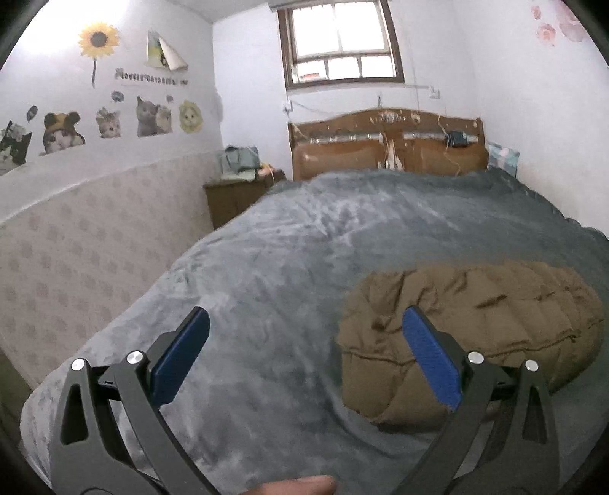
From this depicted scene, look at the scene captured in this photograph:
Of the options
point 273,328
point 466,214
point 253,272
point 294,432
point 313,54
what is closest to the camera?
point 294,432

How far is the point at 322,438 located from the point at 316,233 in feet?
2.308

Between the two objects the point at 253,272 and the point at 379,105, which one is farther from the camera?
the point at 379,105

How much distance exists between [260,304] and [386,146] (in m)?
1.800

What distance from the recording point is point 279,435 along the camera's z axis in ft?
0.752

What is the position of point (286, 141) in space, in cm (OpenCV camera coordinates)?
(-15.9, -99.3, 207.0)

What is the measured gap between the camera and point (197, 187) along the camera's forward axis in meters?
1.881

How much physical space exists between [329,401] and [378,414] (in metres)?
0.093

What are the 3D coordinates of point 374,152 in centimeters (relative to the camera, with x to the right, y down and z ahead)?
(60.2, -79.1, 180.2)

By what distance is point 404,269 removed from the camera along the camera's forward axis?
0.587 m

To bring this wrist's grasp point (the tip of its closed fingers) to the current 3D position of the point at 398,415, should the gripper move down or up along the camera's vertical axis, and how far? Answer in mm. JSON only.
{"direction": "down", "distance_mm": 156}

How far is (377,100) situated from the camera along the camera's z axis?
5.672ft

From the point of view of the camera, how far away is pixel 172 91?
54.00 inches

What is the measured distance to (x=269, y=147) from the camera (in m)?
2.126

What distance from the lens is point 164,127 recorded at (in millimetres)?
1390

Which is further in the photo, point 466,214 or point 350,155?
point 350,155

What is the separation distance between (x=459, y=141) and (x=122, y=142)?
257.6 centimetres

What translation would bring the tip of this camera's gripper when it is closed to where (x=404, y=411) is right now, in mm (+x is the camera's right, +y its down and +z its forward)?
(113, 151, 64)

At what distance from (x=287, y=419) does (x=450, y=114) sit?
239.3 centimetres

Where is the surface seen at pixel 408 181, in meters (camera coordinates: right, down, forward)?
(0.729, -0.443, 1.466)

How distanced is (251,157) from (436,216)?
1765 mm

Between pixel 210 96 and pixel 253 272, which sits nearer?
pixel 253 272

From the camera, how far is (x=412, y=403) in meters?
0.195

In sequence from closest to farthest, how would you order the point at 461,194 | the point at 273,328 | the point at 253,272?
1. the point at 273,328
2. the point at 253,272
3. the point at 461,194

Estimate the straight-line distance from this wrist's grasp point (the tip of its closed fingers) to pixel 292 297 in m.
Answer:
0.404

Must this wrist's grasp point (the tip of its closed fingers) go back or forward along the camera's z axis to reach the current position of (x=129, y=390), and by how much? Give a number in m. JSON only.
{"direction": "back", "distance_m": 0.082}

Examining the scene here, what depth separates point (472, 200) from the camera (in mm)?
1083
